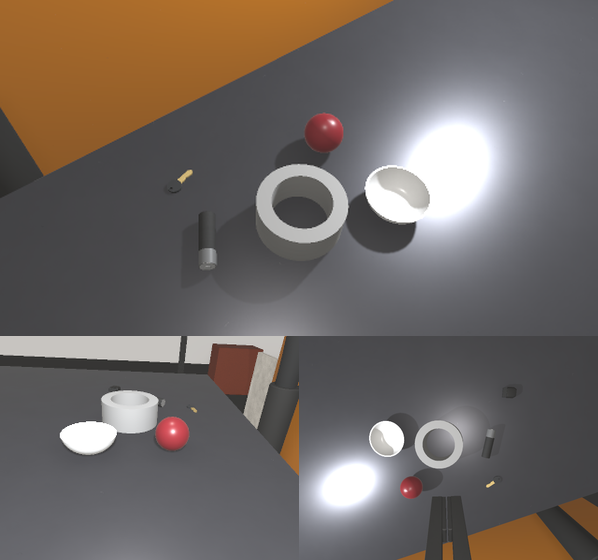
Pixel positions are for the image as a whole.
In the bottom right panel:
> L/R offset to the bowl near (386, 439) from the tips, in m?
About 0.152 m to the left, I think.
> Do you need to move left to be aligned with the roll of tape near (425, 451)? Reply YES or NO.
YES
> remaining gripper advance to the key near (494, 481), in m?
0.258 m.
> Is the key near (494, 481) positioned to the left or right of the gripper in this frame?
Looks like right.
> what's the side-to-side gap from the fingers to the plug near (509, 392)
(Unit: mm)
I'd say 154 mm to the right.
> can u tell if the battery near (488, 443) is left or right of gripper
Looks like right.
